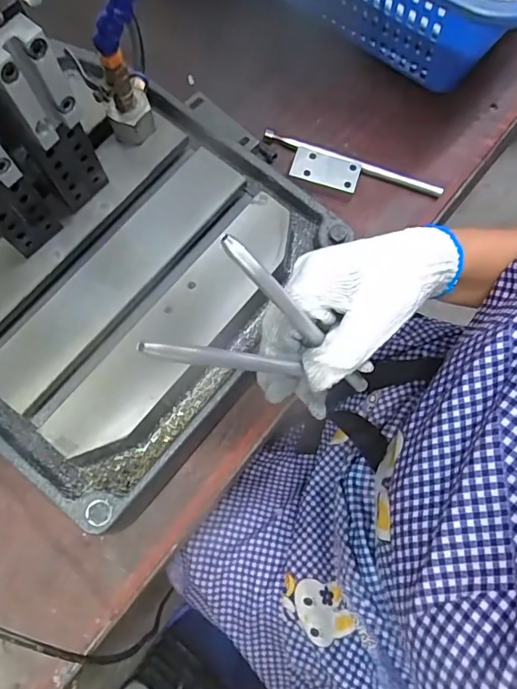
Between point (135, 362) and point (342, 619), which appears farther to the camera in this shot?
point (342, 619)

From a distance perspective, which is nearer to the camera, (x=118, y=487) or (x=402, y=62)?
(x=118, y=487)

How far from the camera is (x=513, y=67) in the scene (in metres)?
0.458

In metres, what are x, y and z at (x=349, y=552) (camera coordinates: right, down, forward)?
(0.068, 0.156, 0.374)

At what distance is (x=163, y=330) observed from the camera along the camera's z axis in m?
0.350

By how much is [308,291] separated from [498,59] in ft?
1.091

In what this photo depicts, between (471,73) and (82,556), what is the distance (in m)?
0.515

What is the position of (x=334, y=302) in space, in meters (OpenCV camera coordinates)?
(0.042, -0.023, 0.276)

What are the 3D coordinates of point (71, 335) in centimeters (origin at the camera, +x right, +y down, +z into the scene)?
(-12.9, -0.6, 34.5)

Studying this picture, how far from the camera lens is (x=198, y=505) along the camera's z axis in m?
0.383

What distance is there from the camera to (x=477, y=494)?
245mm

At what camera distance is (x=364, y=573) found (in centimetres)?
36.2

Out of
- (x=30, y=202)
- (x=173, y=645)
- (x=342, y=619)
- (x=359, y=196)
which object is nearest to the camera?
(x=30, y=202)

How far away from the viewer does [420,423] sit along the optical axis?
0.302m

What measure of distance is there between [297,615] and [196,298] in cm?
26.6

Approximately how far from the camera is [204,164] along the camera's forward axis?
0.378 meters

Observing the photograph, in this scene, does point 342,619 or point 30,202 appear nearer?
point 30,202

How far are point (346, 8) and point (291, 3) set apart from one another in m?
0.069

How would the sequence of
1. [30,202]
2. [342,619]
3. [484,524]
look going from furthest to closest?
[342,619], [30,202], [484,524]

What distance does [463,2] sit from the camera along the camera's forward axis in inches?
13.22

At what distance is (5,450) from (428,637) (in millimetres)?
282

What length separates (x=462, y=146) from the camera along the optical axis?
1.467 ft

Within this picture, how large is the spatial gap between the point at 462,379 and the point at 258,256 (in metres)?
0.159
